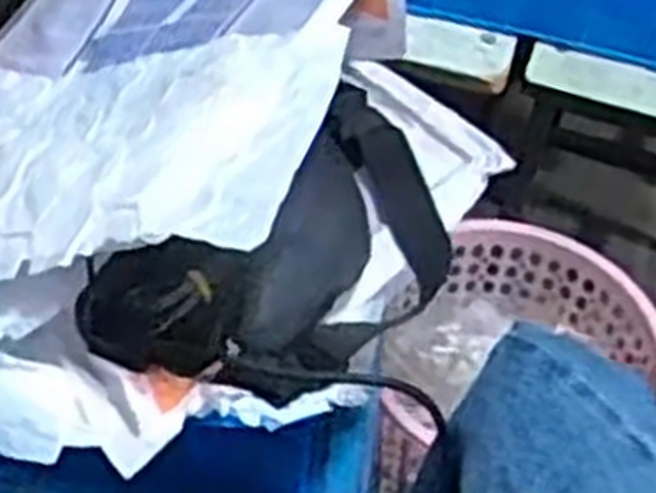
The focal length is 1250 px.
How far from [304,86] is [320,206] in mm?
88

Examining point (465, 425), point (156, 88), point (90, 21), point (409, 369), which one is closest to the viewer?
point (465, 425)

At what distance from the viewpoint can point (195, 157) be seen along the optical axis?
0.651 meters

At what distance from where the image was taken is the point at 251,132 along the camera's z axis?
667mm

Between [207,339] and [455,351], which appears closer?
[207,339]

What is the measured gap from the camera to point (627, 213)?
1558mm

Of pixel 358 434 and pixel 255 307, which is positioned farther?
pixel 358 434

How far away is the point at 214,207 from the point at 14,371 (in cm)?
16.2

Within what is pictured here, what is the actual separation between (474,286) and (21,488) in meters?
0.585

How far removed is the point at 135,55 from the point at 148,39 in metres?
0.022

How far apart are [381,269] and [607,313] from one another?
458mm

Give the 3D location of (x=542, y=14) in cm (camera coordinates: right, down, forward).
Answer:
(19.1, -20.5, 109.6)

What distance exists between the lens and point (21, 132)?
0.767 meters

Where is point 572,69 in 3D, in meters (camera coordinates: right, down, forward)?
(0.214, -0.155, 1.088)

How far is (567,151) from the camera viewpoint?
4.936 ft

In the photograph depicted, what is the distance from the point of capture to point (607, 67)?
3.558ft

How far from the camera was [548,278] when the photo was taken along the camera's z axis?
1.199 meters

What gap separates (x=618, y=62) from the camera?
1.088m

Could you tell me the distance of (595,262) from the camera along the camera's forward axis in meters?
1.176

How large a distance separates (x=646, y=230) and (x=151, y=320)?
1.004m

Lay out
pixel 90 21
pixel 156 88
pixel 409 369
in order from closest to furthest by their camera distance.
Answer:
pixel 156 88 → pixel 90 21 → pixel 409 369

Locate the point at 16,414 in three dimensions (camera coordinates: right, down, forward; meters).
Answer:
(-0.167, 0.090, 0.674)

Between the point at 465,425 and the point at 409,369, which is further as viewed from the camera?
the point at 409,369
